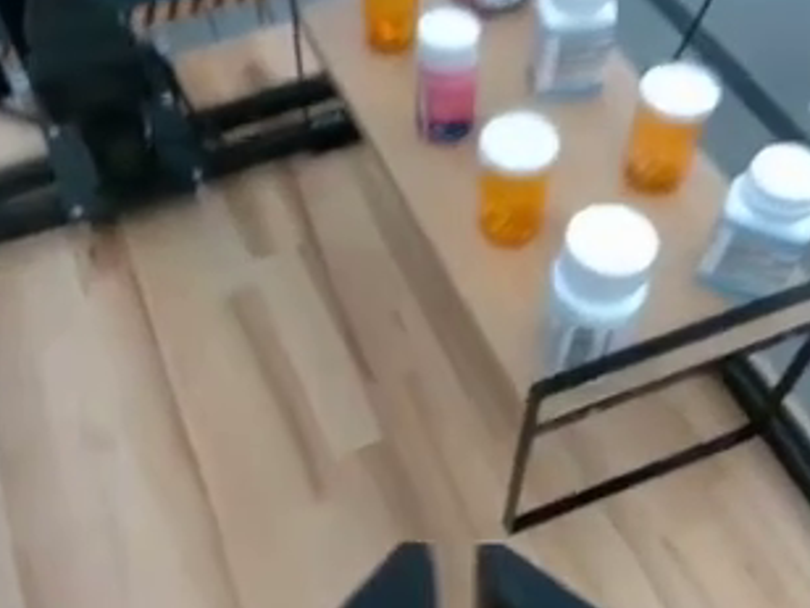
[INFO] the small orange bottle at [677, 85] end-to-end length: 7.5 cm
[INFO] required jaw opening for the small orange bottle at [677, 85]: 3.8 cm
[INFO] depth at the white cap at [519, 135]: 48.2 cm
